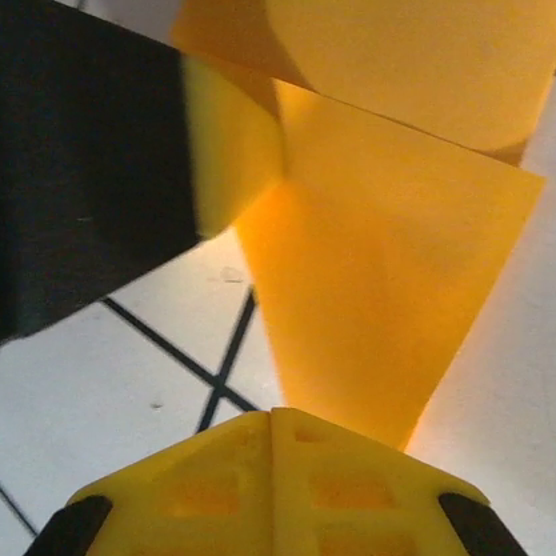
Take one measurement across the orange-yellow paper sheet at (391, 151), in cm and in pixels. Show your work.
True size ≈ 6.8 cm
Endpoints: (191, 98), (536, 191)
Apparent size = sqrt((536 - 191)^2 + (191 - 98)^2) = 357 px
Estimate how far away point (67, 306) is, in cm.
8.9
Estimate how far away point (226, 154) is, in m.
0.103
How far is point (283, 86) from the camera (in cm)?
13.0
